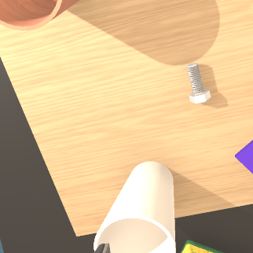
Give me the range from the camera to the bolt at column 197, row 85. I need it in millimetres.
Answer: The depth is 366 mm.
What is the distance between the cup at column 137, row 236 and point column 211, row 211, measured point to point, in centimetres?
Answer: About 10.1 cm apart.
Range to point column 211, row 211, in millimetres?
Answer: Depth: 436 mm.
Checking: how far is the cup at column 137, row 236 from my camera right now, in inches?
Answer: Close to 15.2 in.
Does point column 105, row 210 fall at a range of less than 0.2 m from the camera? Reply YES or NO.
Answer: NO.
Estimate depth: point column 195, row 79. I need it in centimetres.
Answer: Roughly 36.4 cm.
